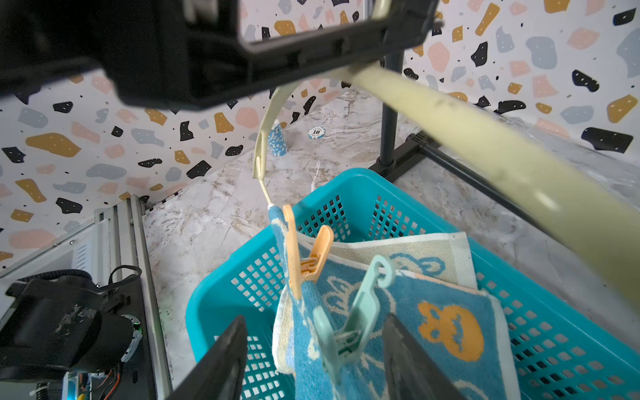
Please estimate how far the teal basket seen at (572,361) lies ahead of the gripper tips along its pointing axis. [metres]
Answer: Still 0.046m.
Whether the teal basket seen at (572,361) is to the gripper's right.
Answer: Yes
